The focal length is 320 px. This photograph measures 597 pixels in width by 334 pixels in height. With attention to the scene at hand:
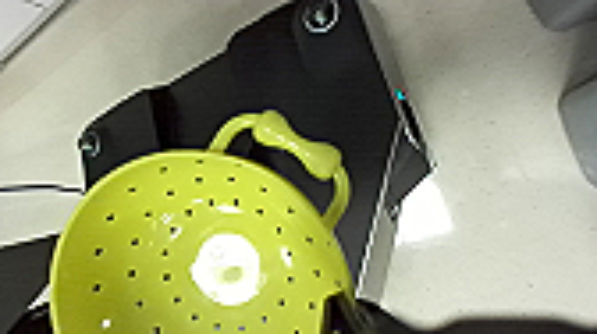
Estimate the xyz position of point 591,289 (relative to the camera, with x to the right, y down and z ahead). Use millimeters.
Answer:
(543, 228, 592)

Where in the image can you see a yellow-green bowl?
(200, 257)

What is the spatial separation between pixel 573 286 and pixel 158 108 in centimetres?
86.3

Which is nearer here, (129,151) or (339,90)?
(339,90)

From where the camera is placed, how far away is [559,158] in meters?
0.601

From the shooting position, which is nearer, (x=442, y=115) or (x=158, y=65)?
(x=442, y=115)

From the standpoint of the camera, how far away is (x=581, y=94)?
502mm

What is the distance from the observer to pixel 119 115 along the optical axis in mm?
653

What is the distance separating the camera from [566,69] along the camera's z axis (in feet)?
1.941

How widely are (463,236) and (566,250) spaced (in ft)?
0.572

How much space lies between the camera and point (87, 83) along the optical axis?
3.581 feet

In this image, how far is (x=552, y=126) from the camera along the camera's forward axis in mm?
603

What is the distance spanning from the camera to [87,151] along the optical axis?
0.671 m

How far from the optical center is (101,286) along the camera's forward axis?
0.455 ft

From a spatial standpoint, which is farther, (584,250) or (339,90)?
(584,250)

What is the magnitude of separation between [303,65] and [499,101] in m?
0.417

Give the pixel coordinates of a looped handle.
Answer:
(293, 151)

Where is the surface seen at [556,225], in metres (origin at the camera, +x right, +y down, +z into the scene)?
(0.488, 0.111, 0.605)
